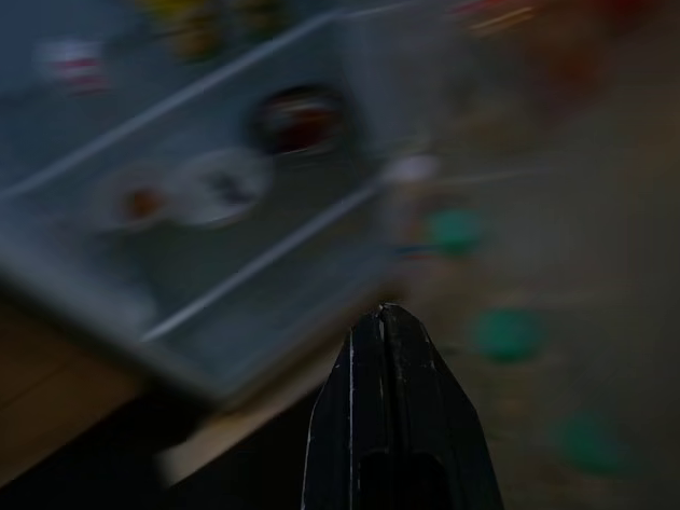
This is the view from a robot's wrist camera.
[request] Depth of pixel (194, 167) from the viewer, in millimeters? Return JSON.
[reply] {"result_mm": 561}
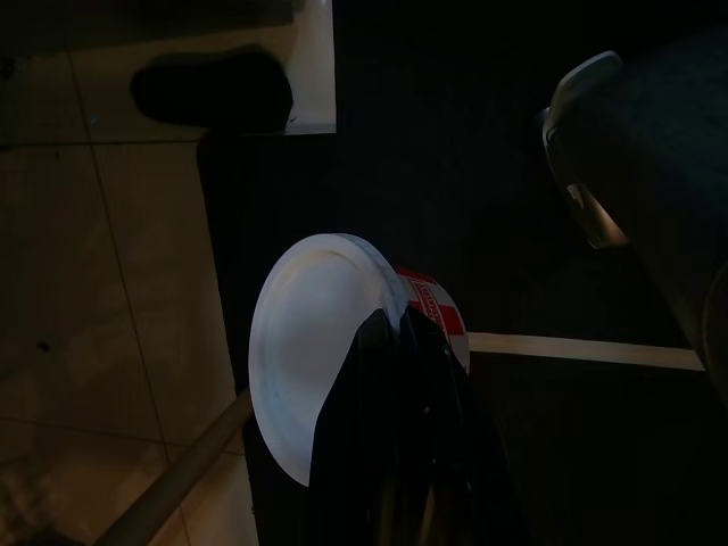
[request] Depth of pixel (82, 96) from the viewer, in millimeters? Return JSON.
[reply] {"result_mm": 602}
